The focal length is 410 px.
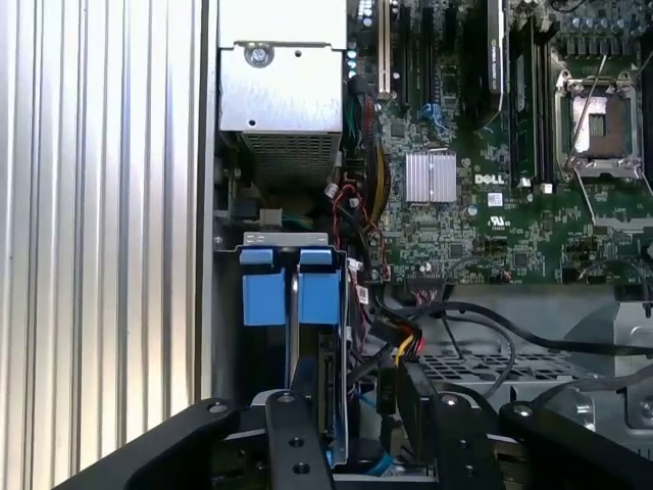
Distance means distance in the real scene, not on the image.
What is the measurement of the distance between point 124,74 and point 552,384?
43.1 centimetres

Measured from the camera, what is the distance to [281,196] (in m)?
0.344

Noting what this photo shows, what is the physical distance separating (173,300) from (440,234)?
242 mm

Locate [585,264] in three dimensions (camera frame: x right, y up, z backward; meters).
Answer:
(0.233, -0.013, -0.360)

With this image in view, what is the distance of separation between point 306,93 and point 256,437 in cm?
16.5

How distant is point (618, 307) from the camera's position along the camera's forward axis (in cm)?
28.0

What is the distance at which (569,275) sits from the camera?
14.17 inches

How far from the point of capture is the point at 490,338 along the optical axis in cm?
36.5

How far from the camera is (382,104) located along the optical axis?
0.357 metres

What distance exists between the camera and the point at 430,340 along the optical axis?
1.193 feet

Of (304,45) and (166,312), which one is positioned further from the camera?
(166,312)

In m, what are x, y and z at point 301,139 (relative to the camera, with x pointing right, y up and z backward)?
(-0.013, 0.059, -0.217)

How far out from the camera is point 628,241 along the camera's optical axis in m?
0.360

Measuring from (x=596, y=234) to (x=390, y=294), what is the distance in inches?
7.69

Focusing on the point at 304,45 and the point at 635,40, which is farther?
the point at 635,40

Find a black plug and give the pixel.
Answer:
[393, 392]

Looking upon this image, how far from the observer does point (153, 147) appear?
364 mm

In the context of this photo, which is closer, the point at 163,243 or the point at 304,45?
the point at 304,45
